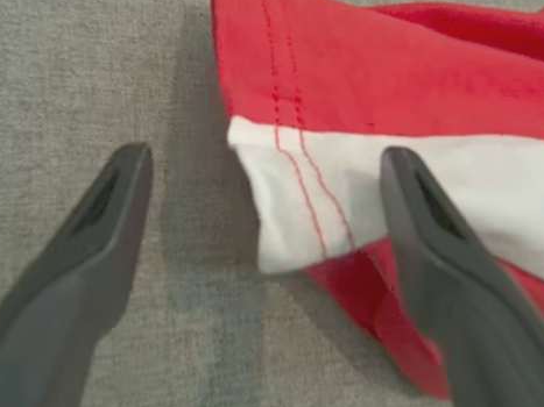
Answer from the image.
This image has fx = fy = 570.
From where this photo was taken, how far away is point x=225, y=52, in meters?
0.128 m.
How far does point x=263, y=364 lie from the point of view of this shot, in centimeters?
14.3 cm.
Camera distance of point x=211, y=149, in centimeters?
15.0 cm.
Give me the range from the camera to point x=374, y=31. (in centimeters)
14.2 cm.
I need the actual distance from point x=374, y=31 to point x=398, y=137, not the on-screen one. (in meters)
0.030 m.
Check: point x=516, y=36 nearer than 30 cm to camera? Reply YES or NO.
YES.
